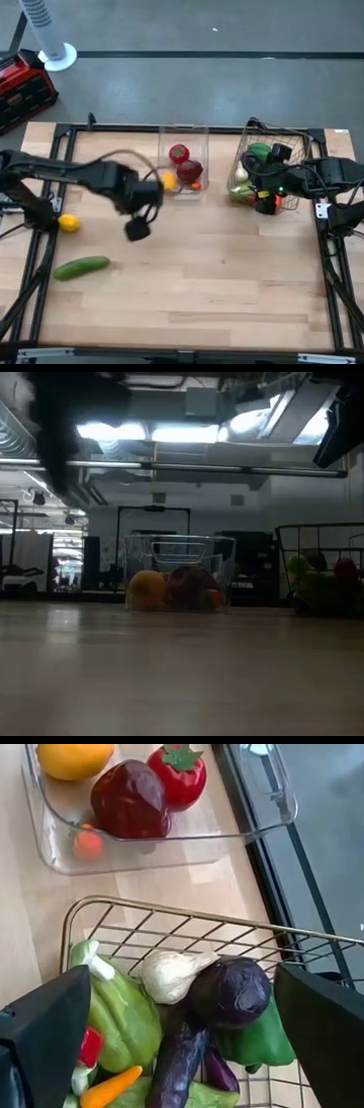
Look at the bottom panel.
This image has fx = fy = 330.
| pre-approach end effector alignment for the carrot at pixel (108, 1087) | 0.041 meters left / 0.152 meters down |
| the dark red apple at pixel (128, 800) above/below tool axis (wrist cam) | 0.057 meters up |
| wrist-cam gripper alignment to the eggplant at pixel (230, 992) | 0.055 meters right / 0.086 meters down |
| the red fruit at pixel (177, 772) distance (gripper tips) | 0.288 meters |
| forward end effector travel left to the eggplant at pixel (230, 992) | 0.130 meters |
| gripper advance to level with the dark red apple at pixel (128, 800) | 0.224 meters |
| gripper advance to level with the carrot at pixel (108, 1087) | 0.099 meters |
